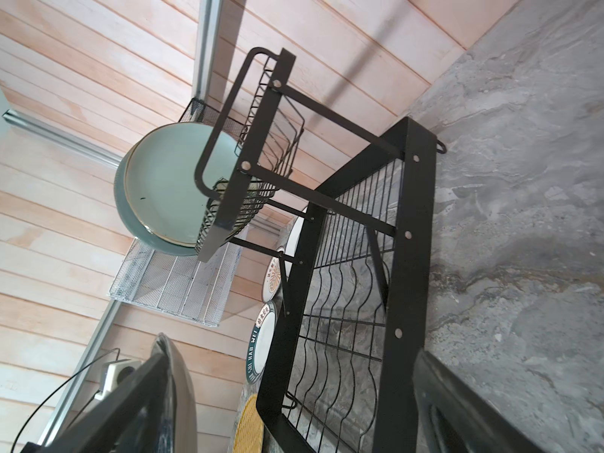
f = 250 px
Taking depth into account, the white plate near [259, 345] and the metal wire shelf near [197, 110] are 60cm apart.
